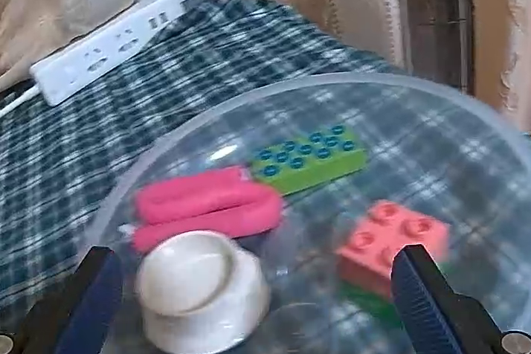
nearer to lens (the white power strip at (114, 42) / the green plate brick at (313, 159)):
The green plate brick.
